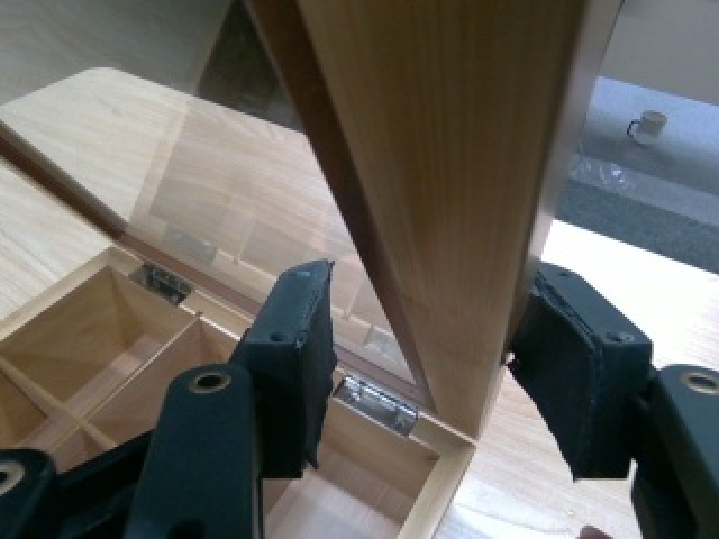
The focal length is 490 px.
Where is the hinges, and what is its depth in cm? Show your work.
Position in the image: (376, 403)
Edges: (341, 382), (415, 425)
Apparent size = sqrt((415 - 341)^2 + (425 - 382)^2) = 86 px
Physical size ≈ 3.8 cm
Depth = focal length * physical size / apparent size = 490 * 3.8 / 86 = 21.7 cm
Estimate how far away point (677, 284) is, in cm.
37.9
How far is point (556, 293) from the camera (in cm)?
8.5
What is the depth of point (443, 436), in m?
0.21
